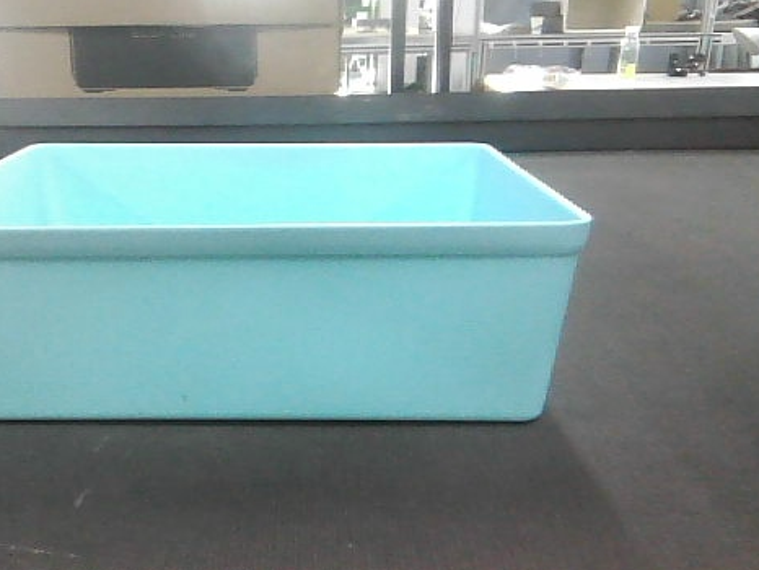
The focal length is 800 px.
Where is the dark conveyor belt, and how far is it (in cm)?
(666, 435), 38.2 cm
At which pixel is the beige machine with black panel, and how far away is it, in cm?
(36, 44), 109.5 cm
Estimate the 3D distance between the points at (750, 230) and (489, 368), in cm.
49.1
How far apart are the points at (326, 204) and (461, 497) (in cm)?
30.0
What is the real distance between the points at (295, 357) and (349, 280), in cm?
4.5
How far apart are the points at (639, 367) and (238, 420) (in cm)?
23.3
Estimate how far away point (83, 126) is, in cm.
110.6
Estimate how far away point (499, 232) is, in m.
0.345
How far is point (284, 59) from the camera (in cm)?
108.6
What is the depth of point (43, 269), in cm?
36.1
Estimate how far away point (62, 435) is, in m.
0.387
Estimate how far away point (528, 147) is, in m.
1.078
